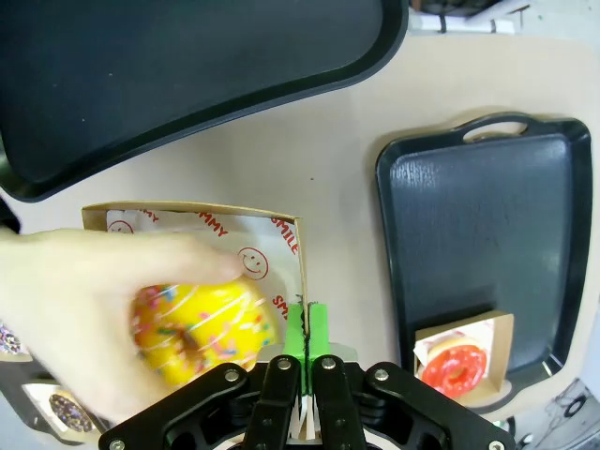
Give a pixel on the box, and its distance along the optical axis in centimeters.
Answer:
(272, 234), 15.6 centimeters

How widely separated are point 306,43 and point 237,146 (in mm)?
124

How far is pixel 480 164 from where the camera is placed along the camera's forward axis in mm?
330

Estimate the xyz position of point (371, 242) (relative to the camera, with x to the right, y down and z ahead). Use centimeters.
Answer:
(7.7, 1.0, 36.4)

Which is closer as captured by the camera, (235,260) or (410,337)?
(235,260)

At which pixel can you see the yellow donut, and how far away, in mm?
(202,329), 173 mm

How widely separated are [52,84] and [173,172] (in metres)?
0.199

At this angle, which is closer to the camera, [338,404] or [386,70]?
[338,404]

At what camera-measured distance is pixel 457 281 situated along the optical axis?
37.2cm

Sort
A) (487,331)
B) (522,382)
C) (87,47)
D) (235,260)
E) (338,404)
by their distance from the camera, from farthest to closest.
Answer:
(522,382) > (487,331) > (87,47) > (235,260) > (338,404)

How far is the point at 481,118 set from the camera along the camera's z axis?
28.7 centimetres

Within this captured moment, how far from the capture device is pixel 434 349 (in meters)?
0.367

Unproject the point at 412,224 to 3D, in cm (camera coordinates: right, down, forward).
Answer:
(12.0, -0.9, 35.0)

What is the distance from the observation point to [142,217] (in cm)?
16.3

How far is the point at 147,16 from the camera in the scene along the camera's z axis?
0.277 meters

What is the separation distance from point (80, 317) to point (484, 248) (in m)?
0.391

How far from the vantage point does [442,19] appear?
28.8cm

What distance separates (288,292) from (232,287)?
1.09 inches

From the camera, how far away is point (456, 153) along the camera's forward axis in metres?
0.327
